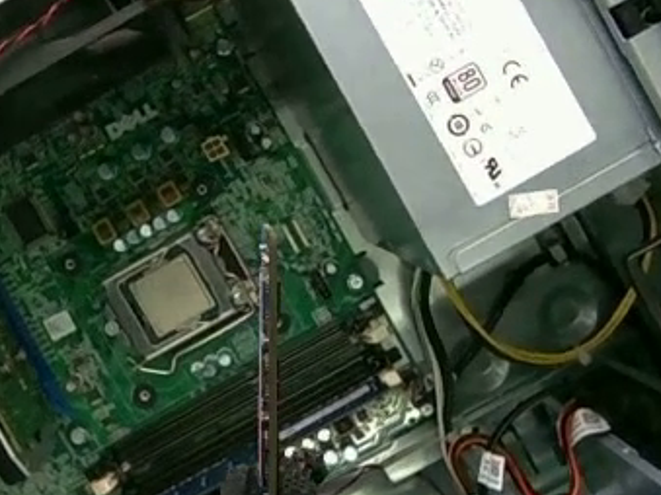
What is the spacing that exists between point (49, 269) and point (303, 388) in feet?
0.45

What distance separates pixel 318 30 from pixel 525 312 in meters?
0.23

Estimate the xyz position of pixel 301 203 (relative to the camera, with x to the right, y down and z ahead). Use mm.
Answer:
(-15, -22, 381)

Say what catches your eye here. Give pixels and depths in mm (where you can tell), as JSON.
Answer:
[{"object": "stick", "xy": [266, 365]}, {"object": "CPU", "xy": [166, 297], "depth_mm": 371}]

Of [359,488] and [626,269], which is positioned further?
[359,488]

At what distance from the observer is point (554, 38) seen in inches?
9.60

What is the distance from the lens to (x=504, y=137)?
24.5 centimetres

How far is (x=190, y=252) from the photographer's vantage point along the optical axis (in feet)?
1.22

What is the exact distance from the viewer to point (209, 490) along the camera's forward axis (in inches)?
14.54

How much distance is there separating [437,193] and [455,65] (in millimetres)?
40

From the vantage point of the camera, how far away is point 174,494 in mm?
370

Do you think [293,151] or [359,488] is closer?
[293,151]

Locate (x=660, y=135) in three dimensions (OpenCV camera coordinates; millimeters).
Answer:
(100, -35, 250)

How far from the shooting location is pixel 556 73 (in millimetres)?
245

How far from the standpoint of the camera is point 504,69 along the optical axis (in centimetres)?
24.3

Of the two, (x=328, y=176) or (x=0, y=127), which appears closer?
(x=0, y=127)

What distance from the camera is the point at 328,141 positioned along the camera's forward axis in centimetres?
35.3

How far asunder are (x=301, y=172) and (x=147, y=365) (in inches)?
4.79
